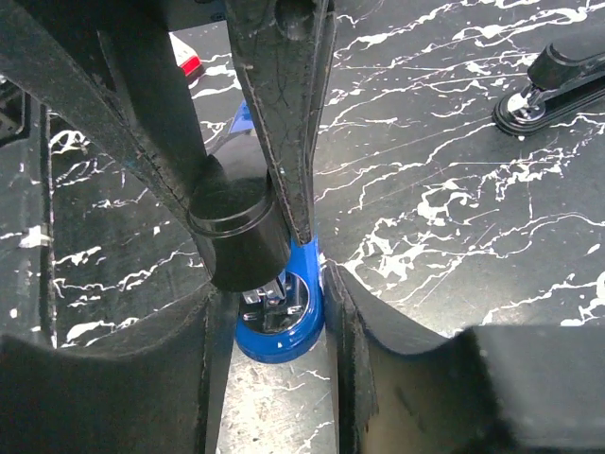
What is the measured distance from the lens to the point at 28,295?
0.317 metres

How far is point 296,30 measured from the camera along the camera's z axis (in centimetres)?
7.3

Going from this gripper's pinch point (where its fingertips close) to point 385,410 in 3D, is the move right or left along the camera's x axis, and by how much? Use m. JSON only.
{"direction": "right", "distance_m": 0.020}

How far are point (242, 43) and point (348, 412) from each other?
74 mm

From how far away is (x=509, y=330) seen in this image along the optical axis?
1.35 inches

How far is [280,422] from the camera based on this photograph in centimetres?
25.1

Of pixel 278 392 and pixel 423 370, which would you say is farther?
pixel 278 392

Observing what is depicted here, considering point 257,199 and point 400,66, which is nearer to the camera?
point 257,199

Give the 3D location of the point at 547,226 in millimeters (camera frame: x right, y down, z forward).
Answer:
(183, -3, 275)

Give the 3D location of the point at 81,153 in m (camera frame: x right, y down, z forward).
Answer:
(-0.219, -0.076, 0.364)

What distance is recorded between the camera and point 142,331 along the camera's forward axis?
0.266ft

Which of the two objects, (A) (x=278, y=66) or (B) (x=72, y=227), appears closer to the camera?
(A) (x=278, y=66)

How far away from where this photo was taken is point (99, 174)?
0.352m

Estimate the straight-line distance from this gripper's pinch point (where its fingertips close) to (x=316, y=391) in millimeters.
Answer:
143

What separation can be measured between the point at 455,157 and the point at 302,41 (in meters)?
0.265

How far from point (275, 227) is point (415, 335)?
0.164 ft

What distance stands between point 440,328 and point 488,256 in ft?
0.213

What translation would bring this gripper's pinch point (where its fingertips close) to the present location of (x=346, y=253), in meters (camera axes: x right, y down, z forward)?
(0.042, 0.001, 0.140)

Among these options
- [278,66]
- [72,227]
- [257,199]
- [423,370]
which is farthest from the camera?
[72,227]

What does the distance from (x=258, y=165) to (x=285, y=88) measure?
4.0 centimetres

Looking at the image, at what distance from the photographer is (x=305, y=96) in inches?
3.33

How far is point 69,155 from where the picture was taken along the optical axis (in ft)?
1.201

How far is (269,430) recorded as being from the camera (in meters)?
0.250

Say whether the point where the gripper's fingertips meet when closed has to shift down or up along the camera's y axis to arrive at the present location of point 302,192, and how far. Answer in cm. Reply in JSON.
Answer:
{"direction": "up", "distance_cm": 2.8}

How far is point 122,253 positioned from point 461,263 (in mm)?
275

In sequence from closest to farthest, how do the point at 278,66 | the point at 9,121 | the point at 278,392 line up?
the point at 278,66 → the point at 278,392 → the point at 9,121

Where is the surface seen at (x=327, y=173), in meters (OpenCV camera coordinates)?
(0.021, -0.048, 0.317)
